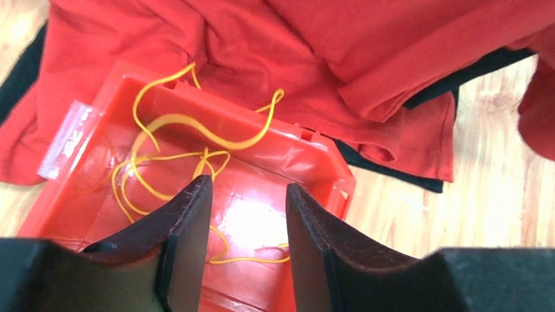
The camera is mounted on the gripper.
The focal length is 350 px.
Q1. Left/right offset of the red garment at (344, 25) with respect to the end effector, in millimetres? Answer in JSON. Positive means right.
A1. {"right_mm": 63}

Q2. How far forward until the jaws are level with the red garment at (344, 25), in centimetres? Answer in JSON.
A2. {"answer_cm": 13.5}

